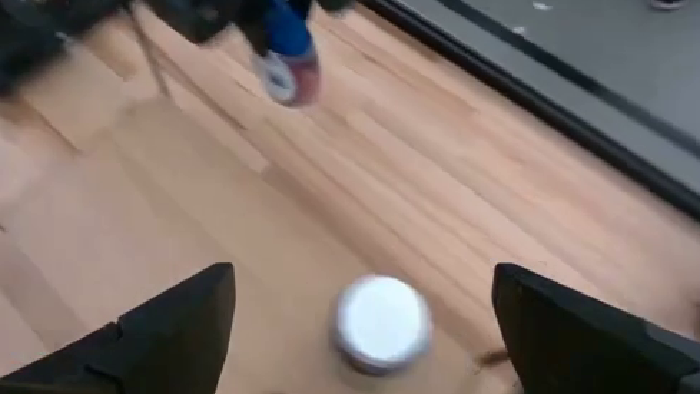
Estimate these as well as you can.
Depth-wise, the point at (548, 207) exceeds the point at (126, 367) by 0.44 metres.
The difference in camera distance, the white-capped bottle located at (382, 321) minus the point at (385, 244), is -0.19 metres.
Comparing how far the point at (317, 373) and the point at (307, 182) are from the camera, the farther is the point at (307, 182).
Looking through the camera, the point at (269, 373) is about 0.36 metres away.
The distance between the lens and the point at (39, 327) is 0.40 metres.
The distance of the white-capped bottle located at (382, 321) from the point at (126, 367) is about 0.22 metres.
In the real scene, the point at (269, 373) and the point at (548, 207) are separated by 0.33 metres, point to point.
